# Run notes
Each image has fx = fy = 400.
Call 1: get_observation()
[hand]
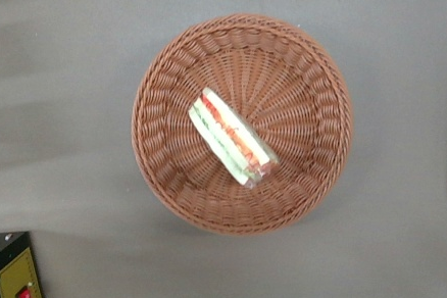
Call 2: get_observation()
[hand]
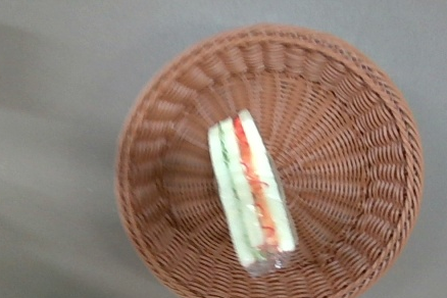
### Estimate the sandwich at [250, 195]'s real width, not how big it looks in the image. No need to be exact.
52 millimetres.

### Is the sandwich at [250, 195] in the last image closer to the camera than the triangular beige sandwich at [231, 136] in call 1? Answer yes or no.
Yes.

